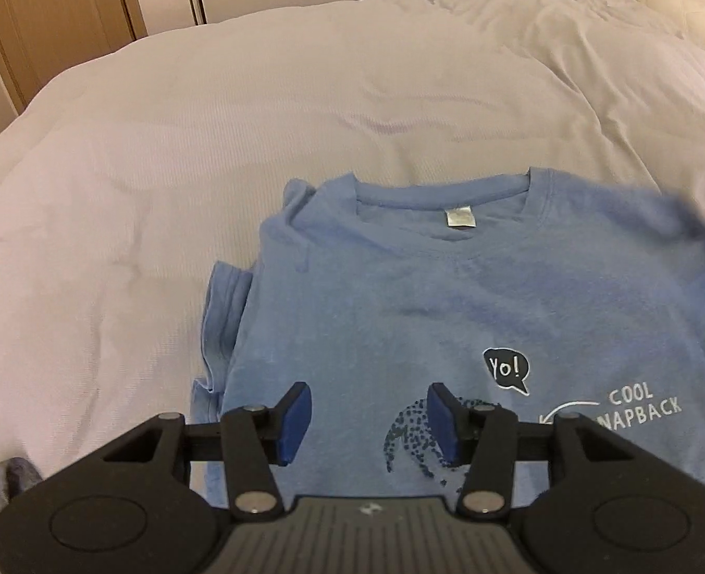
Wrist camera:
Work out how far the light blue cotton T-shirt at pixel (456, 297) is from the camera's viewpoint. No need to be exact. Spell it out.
Two hundred ninety-one millimetres
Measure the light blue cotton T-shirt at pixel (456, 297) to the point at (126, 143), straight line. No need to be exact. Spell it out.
Five hundred twelve millimetres
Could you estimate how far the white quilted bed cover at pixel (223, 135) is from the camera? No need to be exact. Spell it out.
Four hundred sixty millimetres
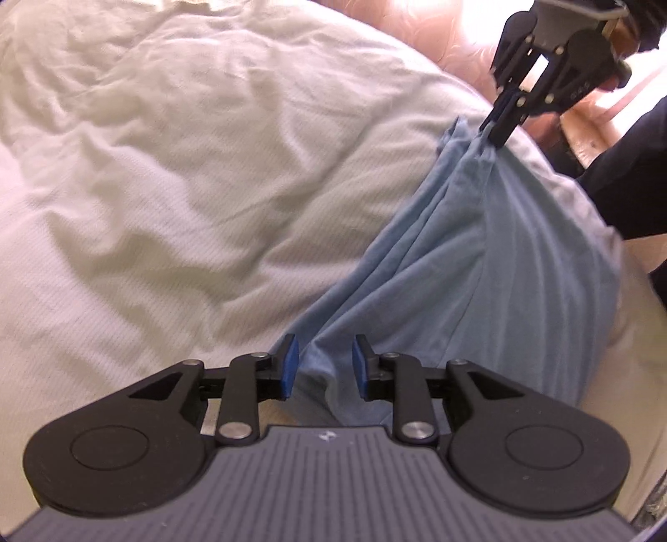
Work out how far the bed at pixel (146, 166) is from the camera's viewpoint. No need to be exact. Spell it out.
Two hundred nine millimetres
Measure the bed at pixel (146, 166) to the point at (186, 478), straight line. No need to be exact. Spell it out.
Two hundred thirty-five millimetres
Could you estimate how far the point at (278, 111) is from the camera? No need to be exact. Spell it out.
Two hundred twenty-eight millimetres
